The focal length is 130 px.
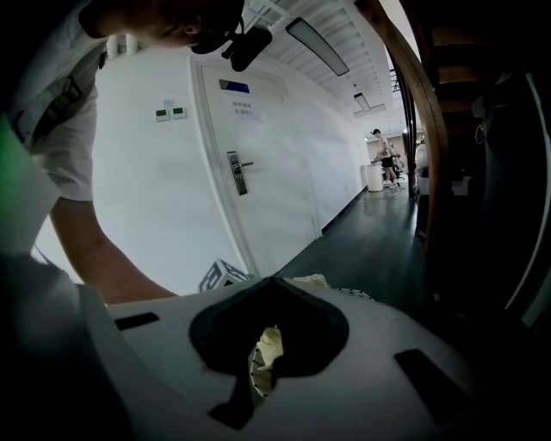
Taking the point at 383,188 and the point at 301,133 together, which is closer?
the point at 301,133

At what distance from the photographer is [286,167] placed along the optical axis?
121.7 centimetres

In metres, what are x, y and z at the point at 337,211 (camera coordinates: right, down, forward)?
(1.010, -0.073, 1.976)

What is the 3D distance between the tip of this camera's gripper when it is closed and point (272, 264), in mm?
1120

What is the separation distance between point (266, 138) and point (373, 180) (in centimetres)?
319.4

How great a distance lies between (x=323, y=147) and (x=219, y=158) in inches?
60.07

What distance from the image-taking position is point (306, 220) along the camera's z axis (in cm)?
143.9

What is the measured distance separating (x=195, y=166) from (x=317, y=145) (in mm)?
1532

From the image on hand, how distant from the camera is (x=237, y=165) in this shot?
2.959 feet

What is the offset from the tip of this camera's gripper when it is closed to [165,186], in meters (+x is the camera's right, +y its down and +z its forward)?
(-0.630, -0.225, 0.507)

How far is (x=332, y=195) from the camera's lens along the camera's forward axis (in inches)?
73.12

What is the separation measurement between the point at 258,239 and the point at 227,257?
0.955 feet

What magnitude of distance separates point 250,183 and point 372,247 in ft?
4.32

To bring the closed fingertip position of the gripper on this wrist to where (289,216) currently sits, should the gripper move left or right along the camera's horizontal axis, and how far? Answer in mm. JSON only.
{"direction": "right", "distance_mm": 154}

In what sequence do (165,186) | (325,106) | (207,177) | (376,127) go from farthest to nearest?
(376,127), (325,106), (207,177), (165,186)

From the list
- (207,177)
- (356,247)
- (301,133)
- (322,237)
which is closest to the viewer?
(207,177)

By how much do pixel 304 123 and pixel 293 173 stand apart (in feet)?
2.52

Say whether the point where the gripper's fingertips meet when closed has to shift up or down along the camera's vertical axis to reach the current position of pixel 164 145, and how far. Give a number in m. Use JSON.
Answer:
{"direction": "up", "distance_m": 0.482}

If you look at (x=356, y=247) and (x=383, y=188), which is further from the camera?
(x=383, y=188)

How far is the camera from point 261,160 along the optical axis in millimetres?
1035

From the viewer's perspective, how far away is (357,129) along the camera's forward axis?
3.11m

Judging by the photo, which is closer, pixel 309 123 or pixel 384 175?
pixel 309 123

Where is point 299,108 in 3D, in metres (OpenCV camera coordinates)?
(0.311, -1.377, 1.353)

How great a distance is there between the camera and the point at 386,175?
291.8cm

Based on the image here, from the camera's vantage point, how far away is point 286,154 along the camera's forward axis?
1.22 metres

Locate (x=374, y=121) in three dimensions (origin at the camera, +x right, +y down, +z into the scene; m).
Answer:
(3.561, -3.380, 3.275)

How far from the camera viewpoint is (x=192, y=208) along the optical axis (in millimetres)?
721
